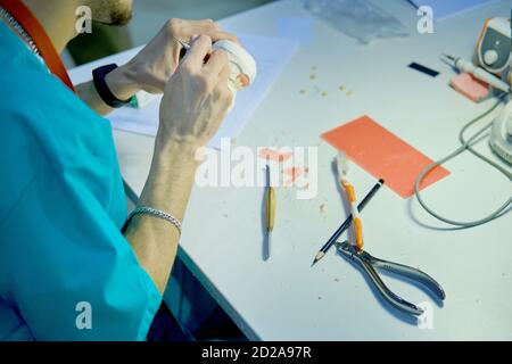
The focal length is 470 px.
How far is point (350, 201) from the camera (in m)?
0.754
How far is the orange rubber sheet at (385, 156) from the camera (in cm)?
84.4
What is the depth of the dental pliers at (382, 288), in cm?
64.8
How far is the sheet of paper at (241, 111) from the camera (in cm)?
97.6
